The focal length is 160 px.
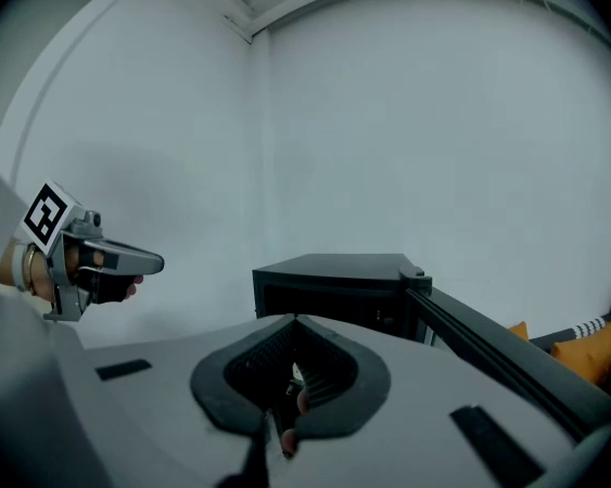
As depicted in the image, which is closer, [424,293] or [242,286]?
[424,293]

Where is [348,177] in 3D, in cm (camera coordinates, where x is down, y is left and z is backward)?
(-26.3, -17.3, -60.8)

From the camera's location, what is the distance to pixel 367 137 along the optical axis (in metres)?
0.555

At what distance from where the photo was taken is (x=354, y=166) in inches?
23.37

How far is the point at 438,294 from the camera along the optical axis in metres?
0.190

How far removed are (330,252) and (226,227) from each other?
1.624 feet

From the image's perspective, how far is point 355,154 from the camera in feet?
1.922

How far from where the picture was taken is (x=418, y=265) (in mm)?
526

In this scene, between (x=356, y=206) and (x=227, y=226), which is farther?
(x=227, y=226)

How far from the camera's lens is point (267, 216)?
74.8cm

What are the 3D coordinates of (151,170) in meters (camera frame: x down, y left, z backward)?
(-0.258, 0.545, -0.412)

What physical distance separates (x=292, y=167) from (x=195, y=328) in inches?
32.61

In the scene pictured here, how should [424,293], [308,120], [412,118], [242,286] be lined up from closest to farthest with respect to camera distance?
[424,293] → [412,118] → [308,120] → [242,286]

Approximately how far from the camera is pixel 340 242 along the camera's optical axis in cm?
65.2

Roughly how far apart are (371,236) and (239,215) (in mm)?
632

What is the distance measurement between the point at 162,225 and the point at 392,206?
84.0cm

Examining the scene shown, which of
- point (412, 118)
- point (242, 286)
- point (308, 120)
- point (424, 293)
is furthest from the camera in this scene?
point (242, 286)

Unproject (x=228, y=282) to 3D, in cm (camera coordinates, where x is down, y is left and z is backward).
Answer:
(18.7, 36.7, -72.7)

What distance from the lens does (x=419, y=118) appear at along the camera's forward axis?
0.453 metres

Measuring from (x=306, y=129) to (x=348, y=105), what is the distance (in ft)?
0.714

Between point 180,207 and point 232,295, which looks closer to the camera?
point 180,207

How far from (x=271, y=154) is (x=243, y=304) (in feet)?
2.575

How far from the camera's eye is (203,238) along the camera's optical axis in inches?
24.58
